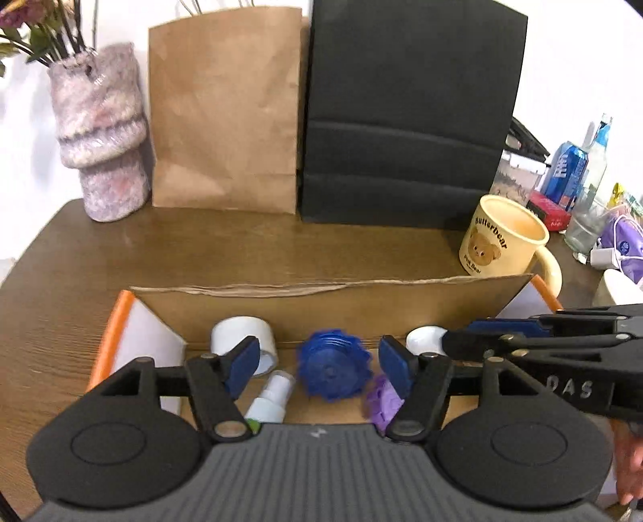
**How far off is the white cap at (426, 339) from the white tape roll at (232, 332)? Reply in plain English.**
Just about 14.9 cm.

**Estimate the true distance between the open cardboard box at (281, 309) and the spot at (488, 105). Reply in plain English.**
They're about 32.7 cm apart.

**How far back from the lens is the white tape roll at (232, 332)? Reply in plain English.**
Approximately 18.9 cm.

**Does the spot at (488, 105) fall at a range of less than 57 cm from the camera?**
yes

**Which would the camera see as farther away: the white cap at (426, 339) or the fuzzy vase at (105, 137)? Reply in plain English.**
I think the fuzzy vase.

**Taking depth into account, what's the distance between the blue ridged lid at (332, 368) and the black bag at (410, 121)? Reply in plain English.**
Looks like 27.0 cm.

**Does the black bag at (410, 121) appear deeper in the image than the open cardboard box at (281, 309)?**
yes

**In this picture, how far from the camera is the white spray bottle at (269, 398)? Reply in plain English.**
Roughly 17.6 cm.

